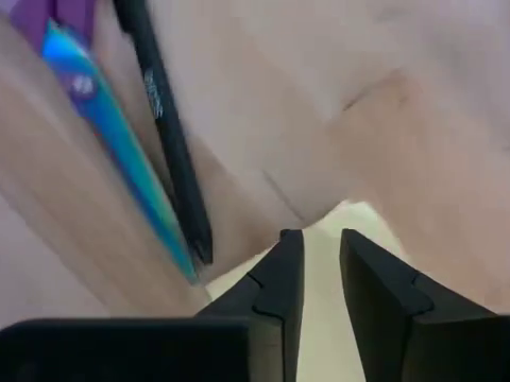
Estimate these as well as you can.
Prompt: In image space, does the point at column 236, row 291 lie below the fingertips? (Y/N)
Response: Y.

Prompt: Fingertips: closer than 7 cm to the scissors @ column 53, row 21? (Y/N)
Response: N

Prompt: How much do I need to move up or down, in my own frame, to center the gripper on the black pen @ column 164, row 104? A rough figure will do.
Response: 4 cm up.

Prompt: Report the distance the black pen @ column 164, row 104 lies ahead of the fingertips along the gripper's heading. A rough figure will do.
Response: 5 cm along the approach axis.

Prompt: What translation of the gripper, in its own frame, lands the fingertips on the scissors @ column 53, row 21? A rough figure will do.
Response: You'd move 11 cm to the left, 7 cm up and 6 cm forward.

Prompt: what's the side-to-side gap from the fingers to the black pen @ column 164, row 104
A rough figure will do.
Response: Probably 7 cm to the left.

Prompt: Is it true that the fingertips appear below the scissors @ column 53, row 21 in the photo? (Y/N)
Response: Y.

